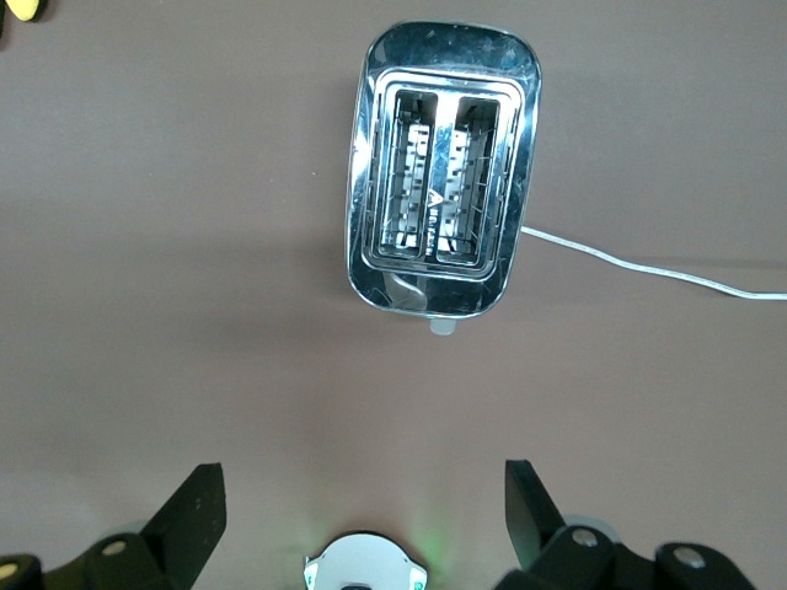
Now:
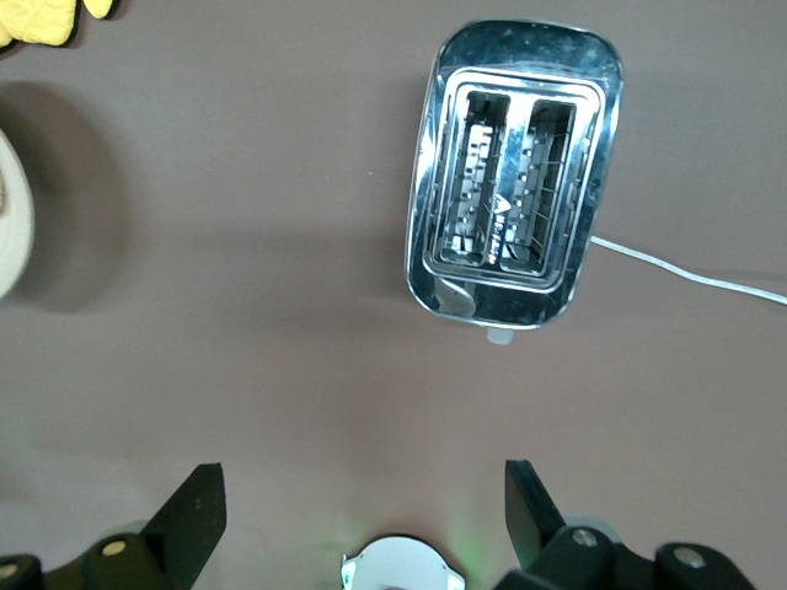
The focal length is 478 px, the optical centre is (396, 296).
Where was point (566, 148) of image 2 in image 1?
[493, 143]
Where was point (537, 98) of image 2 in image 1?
[462, 96]
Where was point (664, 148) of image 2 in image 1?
[591, 143]
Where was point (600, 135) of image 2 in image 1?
[523, 130]
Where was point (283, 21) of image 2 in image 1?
[219, 25]
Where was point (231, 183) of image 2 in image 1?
[174, 188]
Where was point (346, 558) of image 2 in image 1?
[308, 559]
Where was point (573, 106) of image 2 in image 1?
[497, 103]
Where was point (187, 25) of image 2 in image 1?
[120, 28]
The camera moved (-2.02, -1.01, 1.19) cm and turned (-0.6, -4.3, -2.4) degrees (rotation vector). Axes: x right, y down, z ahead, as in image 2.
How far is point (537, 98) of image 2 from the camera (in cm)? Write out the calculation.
Match in image 1: (462, 96)
Lens distortion: small
Corrected for the turn = (462, 96) rotated by (0.6, 4.3, 2.4) degrees = (508, 91)
Parallax in x = 508 - 537 = -29 px
Pixels from centre = 508 - 396 = 112 px
Depth = (focal length · move right - pixels from centre · move ahead) / parallax = (478 · (-2.02) - 112 · 1.19) / (-29) = (-965.56 - 133.28) / (-29) = -1098.84 / (-29) = 37.9 cm
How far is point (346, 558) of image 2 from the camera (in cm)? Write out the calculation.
Match in image 1: (308, 559)
Lens distortion: small
Corrected for the turn = (308, 559) rotated by (0.6, 4.3, 2.4) degrees = (334, 546)
Parallax in x = 334 - 346 = -12 px
Pixels from centre = 334 - 396 = -62 px
Depth = (focal length · move right - pixels from centre · move ahead) / parallax = (478 · (-2.02) - (-62) · 1.19) / (-12) = (-965.56 - (-73.78)) / (-12) = -891.78 / (-12) = 74.3 cm
